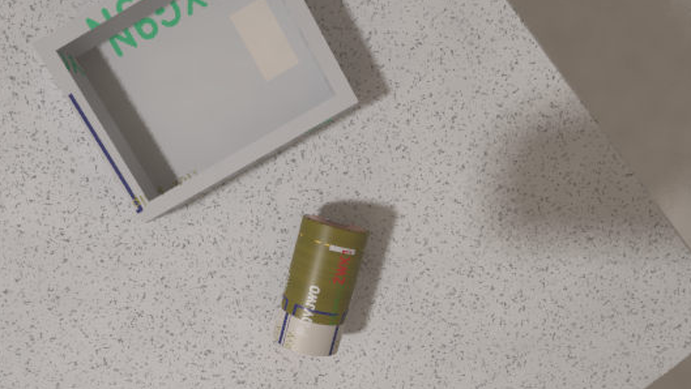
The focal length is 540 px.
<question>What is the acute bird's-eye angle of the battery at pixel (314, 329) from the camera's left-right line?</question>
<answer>Approx. 75 deg</answer>
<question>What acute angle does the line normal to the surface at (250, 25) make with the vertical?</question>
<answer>Approx. 0 deg</answer>
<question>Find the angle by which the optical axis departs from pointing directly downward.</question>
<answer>Approx. 4 deg</answer>
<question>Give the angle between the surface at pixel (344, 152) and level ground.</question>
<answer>Approx. 0 deg</answer>
